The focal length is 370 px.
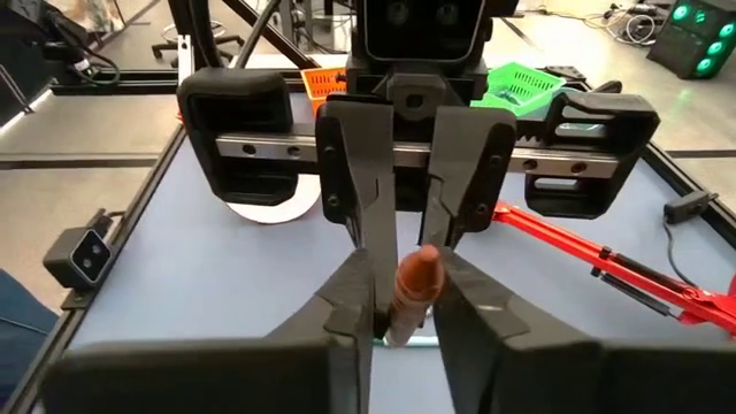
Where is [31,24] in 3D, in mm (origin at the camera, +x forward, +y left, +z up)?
(621, 562, 301)

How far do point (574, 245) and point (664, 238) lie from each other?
0.169 metres

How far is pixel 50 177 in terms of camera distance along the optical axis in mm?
1775

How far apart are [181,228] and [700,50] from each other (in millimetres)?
3594

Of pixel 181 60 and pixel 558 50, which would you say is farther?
pixel 558 50

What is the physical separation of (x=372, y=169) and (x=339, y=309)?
0.073 m

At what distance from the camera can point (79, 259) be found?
357mm

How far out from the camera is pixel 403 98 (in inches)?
5.98

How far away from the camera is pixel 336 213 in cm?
16.3

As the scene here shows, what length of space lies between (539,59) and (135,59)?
10.456ft

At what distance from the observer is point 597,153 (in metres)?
0.155

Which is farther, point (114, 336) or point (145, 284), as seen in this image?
point (145, 284)

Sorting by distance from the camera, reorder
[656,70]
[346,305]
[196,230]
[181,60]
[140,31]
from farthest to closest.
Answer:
[140,31] → [656,70] → [181,60] → [196,230] → [346,305]

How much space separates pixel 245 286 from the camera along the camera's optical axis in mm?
389

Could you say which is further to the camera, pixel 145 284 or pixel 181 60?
pixel 181 60

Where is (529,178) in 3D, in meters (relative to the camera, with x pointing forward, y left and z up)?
(0.178, -0.078, 0.012)

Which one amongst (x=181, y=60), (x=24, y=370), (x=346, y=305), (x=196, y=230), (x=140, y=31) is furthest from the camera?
(x=140, y=31)

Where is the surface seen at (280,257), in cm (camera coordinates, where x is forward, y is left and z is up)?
(41.8, 9.8, -5.9)

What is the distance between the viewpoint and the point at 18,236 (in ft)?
4.896

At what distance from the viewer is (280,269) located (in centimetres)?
40.6

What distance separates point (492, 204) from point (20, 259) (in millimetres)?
1870

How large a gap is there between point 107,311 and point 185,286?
0.242 ft

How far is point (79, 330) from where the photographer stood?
13.79 inches
